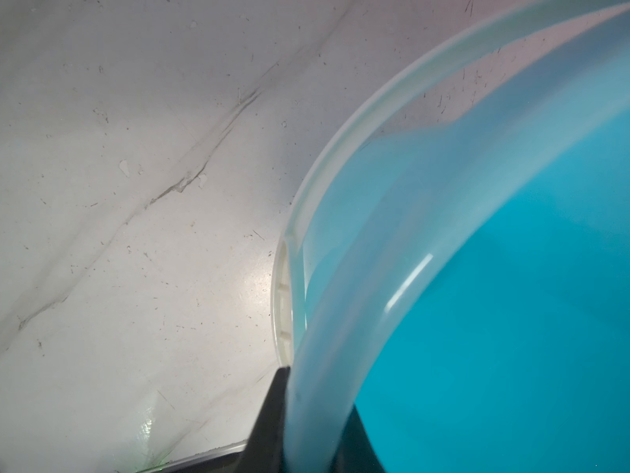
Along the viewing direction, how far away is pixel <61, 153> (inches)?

7.5 in or so.

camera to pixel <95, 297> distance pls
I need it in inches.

Approximately 8.9 in.

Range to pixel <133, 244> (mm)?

It's 218 mm away.

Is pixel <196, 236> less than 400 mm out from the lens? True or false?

true

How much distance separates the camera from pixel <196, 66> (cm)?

About 19.0 cm.

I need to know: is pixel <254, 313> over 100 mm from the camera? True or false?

true

